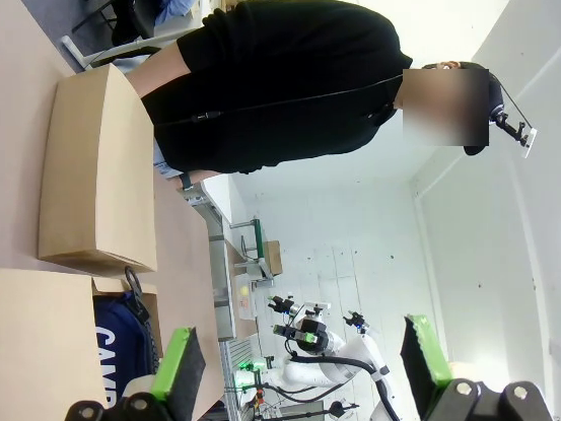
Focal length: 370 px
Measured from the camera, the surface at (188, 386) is 11cm away.
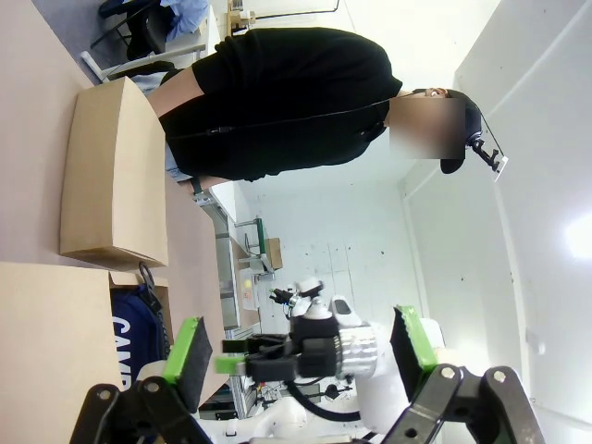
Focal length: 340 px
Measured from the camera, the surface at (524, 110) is 181cm away.
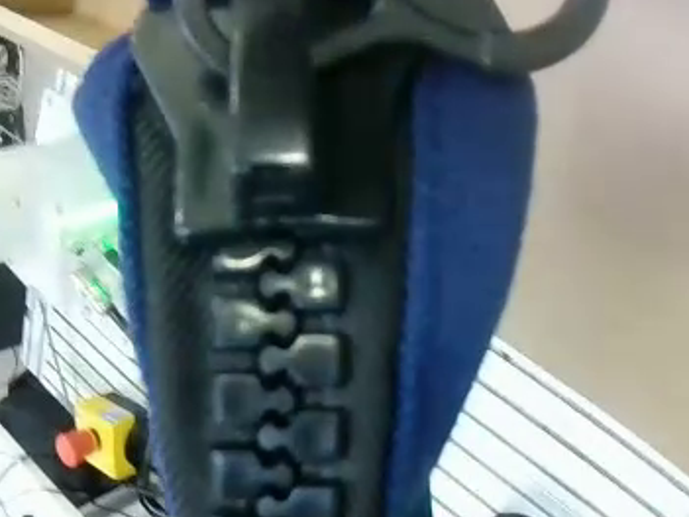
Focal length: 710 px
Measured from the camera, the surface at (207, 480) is 7cm away.
